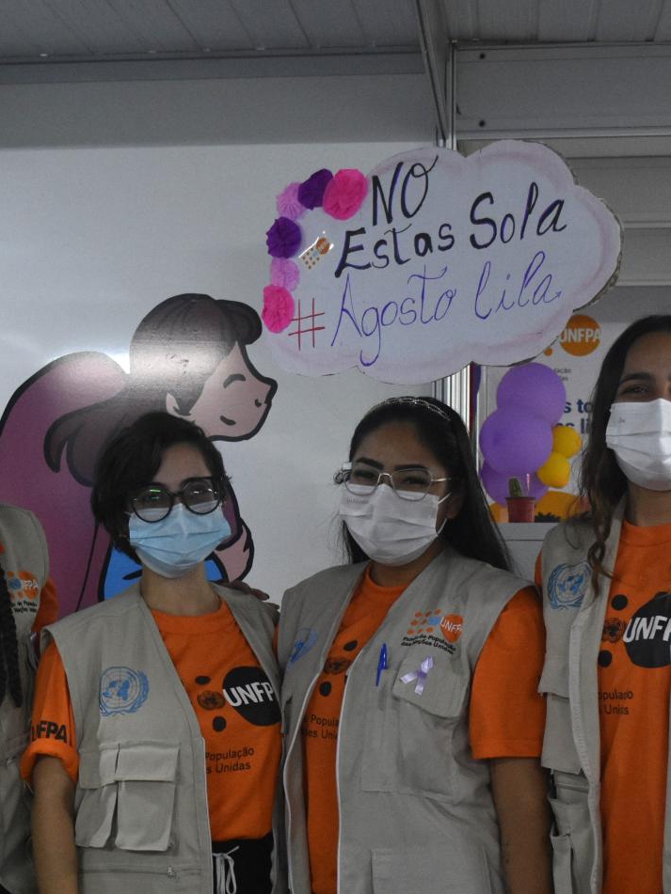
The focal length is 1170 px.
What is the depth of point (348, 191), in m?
2.516
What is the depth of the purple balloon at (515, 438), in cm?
275.8
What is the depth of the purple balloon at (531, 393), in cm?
271.5
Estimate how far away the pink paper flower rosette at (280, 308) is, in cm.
254.9
